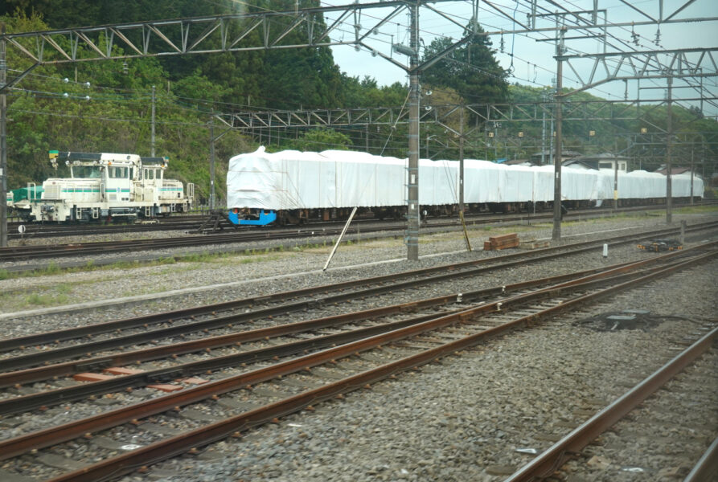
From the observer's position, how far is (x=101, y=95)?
154 ft

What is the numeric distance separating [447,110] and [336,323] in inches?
2598

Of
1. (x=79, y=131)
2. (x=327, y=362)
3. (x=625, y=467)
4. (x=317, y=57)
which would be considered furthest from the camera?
(x=317, y=57)

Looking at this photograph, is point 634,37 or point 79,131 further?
point 79,131

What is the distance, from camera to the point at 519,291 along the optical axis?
14.4m

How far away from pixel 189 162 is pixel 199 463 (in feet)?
171

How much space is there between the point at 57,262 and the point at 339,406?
14557 millimetres

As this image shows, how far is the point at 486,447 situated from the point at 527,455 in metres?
0.35

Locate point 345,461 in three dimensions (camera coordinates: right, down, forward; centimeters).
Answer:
(-11, 171, 534)

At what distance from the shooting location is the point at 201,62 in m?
66.2

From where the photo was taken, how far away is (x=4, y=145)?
20.9 metres

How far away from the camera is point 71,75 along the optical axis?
51875mm

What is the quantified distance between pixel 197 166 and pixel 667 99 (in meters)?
36.3

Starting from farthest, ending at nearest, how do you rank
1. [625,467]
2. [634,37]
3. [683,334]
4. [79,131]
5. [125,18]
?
[125,18] → [79,131] → [634,37] → [683,334] → [625,467]

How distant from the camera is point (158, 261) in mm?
19188

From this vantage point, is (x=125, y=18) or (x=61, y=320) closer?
(x=61, y=320)

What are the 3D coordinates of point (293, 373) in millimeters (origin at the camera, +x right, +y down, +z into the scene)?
(-741, 1495, 7746)

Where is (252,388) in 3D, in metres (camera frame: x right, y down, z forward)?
(-1.10, 1.53, 7.15)

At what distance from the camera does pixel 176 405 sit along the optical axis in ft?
21.1

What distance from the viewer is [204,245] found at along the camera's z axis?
2392cm

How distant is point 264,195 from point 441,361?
23.9 metres

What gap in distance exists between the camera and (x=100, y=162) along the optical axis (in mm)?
33125

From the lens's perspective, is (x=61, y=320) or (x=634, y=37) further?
(x=634, y=37)
